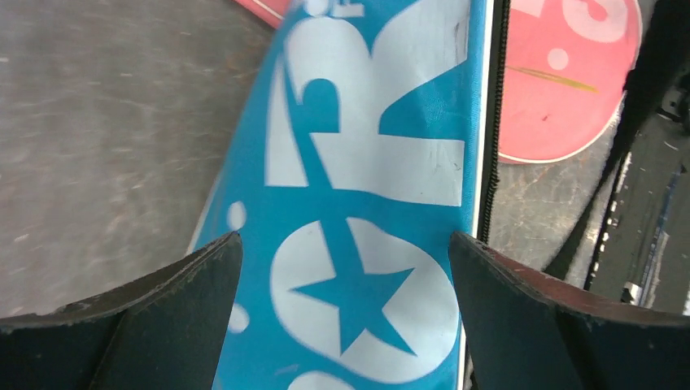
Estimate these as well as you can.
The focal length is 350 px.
What's the camera's distance to the spot at pixel (374, 78)? Report lengths in cm. A rough figure will do. The camera sees the spot at pixel (374, 78) at a depth of 16 centimeters.
How far back is the spot at pixel (47, 94) relative to the spot at pixel (352, 186), as seen by the camera? Report lengths in cm. A rough figure will do. The spot at pixel (47, 94) is farther from the camera than the spot at pixel (352, 186) by 13 centimeters.
The spot at pixel (669, 225) or the spot at pixel (385, 159), which one's closer? Between the spot at pixel (385, 159) and the spot at pixel (669, 225), the one closer to the camera is the spot at pixel (385, 159).
What depth does the camera see the spot at pixel (361, 348) at? Report lengths in cm. A rough figure will do. The spot at pixel (361, 348) sits 18 centimeters from the camera.
depth from camera for the spot at pixel (126, 366)
Report lengths in cm. A rough figure will do. The spot at pixel (126, 366) sits 7 centimeters from the camera.
